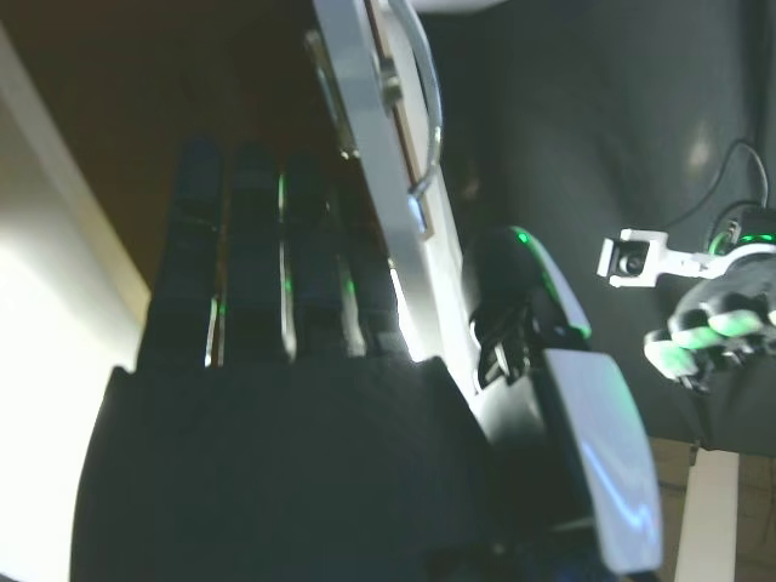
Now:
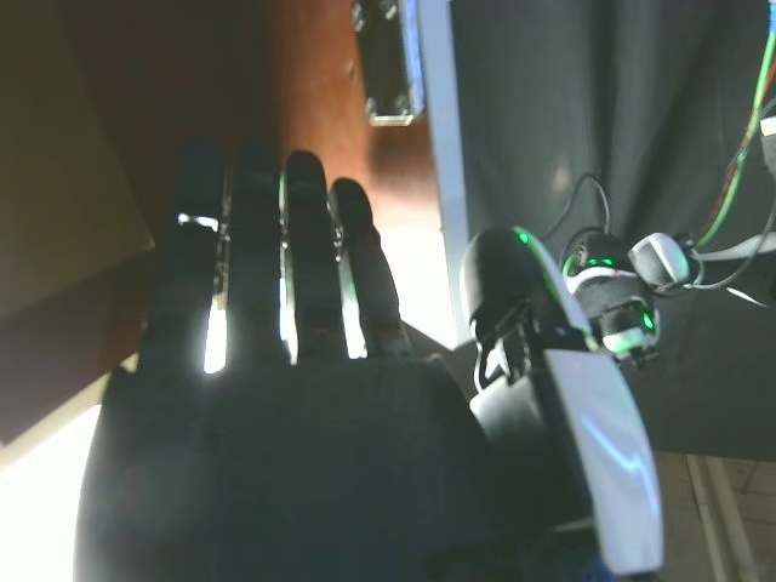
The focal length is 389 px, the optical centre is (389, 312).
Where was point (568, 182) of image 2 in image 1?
[711, 155]
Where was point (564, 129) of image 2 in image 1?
[706, 94]
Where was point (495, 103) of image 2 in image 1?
[622, 74]
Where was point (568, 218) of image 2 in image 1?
[710, 196]
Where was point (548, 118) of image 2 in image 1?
[686, 83]
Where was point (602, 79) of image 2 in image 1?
[755, 31]
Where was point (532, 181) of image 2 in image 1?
[667, 156]
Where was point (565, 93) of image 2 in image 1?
[708, 54]
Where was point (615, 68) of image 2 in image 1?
out of view
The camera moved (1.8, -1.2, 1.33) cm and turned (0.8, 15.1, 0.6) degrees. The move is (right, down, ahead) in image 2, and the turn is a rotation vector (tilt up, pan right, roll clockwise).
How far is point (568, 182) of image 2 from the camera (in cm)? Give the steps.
Match in image 1: (711, 155)
Lens distortion: too large to triangulate
Estimated depth ≈ 74.3 cm
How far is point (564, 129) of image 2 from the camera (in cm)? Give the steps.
Match in image 1: (706, 94)
Lens distortion: too large to triangulate
Estimated depth ≈ 70.0 cm
